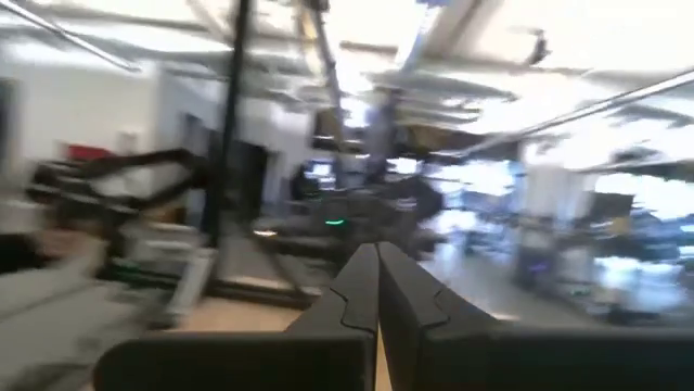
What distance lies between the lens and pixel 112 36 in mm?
4620

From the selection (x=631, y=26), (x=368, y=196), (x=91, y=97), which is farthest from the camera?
(x=91, y=97)

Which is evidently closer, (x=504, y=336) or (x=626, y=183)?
(x=504, y=336)

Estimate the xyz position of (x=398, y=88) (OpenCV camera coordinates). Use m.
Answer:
(0.767, -1.544, 4.959)

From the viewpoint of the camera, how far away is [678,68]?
150.59 inches

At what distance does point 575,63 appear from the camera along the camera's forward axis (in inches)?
162.96

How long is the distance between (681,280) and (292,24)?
541.3cm

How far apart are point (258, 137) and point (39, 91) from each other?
9.931 ft

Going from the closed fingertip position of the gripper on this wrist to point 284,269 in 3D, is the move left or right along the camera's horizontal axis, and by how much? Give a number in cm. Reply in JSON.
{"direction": "left", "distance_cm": 14.3}

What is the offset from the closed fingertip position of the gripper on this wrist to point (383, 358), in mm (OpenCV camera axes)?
(58, 260, 500)

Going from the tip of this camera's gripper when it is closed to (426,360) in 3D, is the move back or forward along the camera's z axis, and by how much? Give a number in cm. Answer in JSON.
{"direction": "back", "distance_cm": 4.7}

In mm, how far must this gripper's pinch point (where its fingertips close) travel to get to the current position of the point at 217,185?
723

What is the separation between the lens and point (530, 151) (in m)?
4.906

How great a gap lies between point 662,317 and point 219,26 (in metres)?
6.150

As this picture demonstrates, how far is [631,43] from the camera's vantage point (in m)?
3.597

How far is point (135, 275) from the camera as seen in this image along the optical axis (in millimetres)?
812

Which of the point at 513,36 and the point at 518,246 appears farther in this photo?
the point at 518,246

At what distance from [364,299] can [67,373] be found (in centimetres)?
50.1

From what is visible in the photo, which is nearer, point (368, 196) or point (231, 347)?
point (231, 347)

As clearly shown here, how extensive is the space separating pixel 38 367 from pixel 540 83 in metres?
5.274

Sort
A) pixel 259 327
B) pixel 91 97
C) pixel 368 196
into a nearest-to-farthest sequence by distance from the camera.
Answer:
pixel 259 327
pixel 368 196
pixel 91 97

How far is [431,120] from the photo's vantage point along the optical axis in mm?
5344

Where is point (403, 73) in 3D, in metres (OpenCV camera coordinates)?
(0.793, -1.652, 4.654)

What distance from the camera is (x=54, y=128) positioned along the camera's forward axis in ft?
16.199

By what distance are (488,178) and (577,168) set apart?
1.108 meters

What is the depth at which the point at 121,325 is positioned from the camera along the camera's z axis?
62.2 centimetres

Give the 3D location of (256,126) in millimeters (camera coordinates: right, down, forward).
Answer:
(-1419, -1157, 5692)
